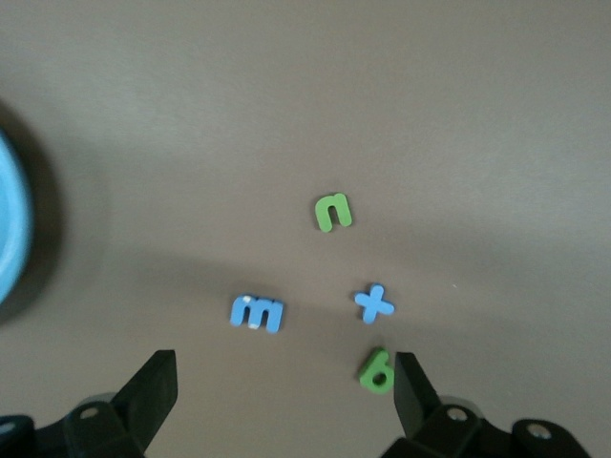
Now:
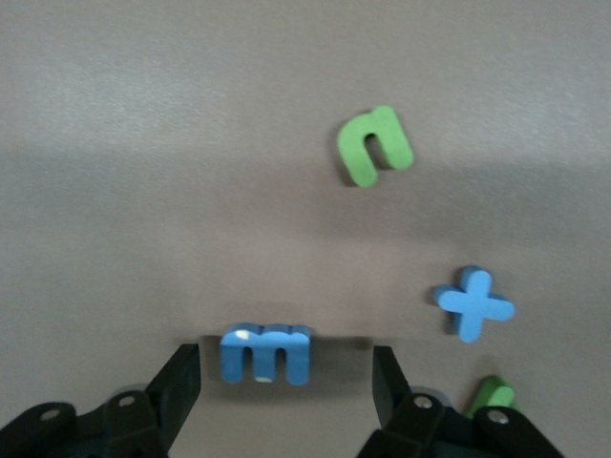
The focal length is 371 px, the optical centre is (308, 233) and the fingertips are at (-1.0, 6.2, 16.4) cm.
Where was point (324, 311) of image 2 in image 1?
[292, 294]
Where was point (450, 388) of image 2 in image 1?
[355, 350]
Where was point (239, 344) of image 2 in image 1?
[243, 304]
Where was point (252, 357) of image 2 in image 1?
[249, 313]
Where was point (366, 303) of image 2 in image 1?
[316, 294]
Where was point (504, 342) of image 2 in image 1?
[387, 327]
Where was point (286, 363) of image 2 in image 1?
[268, 319]
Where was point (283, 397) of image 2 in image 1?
[261, 339]
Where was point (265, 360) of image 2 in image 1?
[256, 316]
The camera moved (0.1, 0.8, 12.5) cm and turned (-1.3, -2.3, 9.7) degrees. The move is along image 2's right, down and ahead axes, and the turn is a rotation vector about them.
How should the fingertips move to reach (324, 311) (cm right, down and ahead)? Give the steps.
Match in image 1: (292, 294)
Lens distortion: small
With the camera's turn undone = (292, 294) rotated by (1.3, 2.3, -9.7) degrees = (317, 286)
Disparity in y = 286 - 311 = -25 px
Pixels from centre = 286 - 233 = 53 px
Depth = (focal length * move down - pixels from centre * move ahead) / disparity = (371 * 0.8 - 53 * 12.5) / (-25) = (296.8 - 662.5) / (-25) = -365.7 / (-25) = 14.6 cm
Right of the camera = (x - centre x) * depth / focal length = (324 - 308) * 14.6 / 371 = 0.6 cm
Down from the camera = (y - centre y) * depth / focal length = (311 - 233) * 14.6 / 371 = 3.1 cm
Offset = (right, down, depth) - fingertips = (0.6, 3.1, 14.6) - (-1.0, 6.2, 16.4) = (1.6, -3.1, -1.8) cm
Between the fingers? no
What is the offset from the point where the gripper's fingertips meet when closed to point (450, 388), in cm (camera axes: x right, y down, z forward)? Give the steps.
Match in image 1: (355, 350)
Lens distortion: small
With the camera's turn undone = (355, 350) rotated by (1.3, 2.3, -9.7) degrees = (388, 331)
Disparity in x = 388 - 450 = -62 px
Pixels from centre = 388 - 308 = 80 px
Depth = (focal length * move right - pixels from centre * move ahead) / disparity = (371 * 0.1 - 80 * 12.5) / (-62) = (37.1 - 1000) / (-62) = -962.9 / (-62) = 15.5 cm
Right of the camera = (x - centre x) * depth / focal length = (450 - 308) * 15.5 / 371 = 5.9 cm
Down from the camera = (y - centre y) * depth / focal length = (388 - 233) * 15.5 / 371 = 6.5 cm
Offset = (right, down, depth) - fingertips = (5.9, 6.5, 15.5) - (-1.0, 6.2, 16.4) = (6.9, 0.3, -0.9) cm
Between the fingers? no
